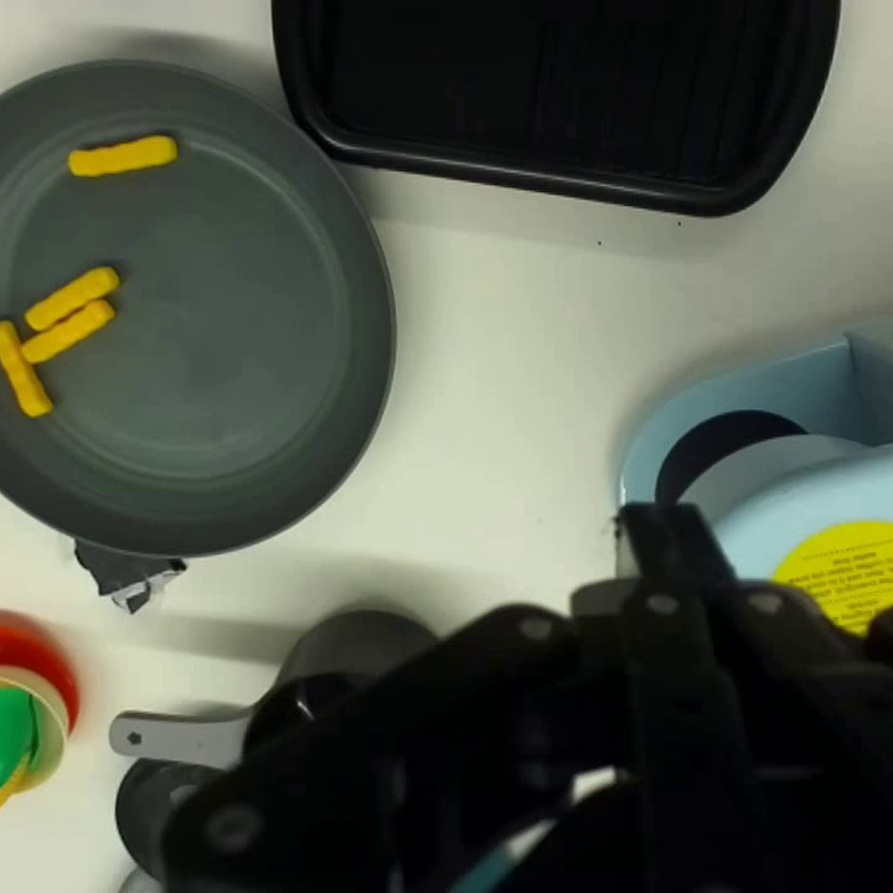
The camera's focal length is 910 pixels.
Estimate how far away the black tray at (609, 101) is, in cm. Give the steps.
Real size: about 24.6 cm
Edges: (292, 107), (815, 107)
Size in pixels = 815 - 292 = 523 px
Depth = focal length * real size / size in pixels = 910 * 24.6 / 523 = 42.8 cm
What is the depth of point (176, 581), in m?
0.54
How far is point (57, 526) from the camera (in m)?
0.49
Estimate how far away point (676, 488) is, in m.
0.46
